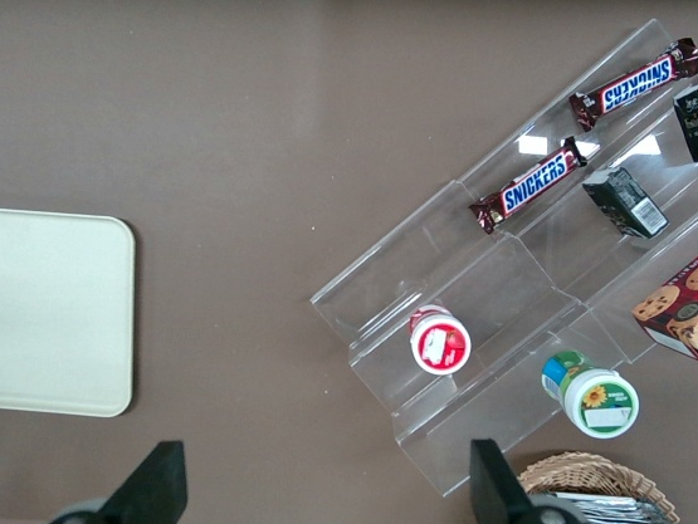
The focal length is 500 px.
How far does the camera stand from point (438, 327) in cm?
40.2

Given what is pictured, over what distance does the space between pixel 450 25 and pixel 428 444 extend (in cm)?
46.8

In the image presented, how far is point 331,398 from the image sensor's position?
62.8 cm

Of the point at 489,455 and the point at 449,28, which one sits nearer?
the point at 489,455

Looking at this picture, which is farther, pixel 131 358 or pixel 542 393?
pixel 131 358

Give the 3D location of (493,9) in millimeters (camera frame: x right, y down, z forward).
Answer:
(163, -285, 569)

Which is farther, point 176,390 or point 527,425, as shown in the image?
point 176,390

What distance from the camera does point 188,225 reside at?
2.035ft

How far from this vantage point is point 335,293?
610 millimetres

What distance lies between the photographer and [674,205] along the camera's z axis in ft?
1.84

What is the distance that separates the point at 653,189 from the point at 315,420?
0.49 m

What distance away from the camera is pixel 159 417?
64.9 centimetres

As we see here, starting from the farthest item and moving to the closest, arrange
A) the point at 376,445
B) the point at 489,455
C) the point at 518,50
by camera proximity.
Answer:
1. the point at 376,445
2. the point at 518,50
3. the point at 489,455

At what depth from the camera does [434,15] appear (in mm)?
573

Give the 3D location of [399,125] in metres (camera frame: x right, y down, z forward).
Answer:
(0.059, -0.161, 0.589)

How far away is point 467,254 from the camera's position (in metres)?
0.60

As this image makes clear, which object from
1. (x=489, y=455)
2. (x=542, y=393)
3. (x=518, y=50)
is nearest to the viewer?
(x=489, y=455)

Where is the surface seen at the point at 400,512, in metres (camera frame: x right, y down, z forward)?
(0.067, 0.324, 0.638)

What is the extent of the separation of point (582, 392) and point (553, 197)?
10.91 inches

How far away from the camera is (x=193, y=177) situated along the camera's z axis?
2.014ft

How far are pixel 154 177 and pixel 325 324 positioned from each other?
27.5cm

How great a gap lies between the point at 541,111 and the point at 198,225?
428 mm

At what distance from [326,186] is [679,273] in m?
0.38
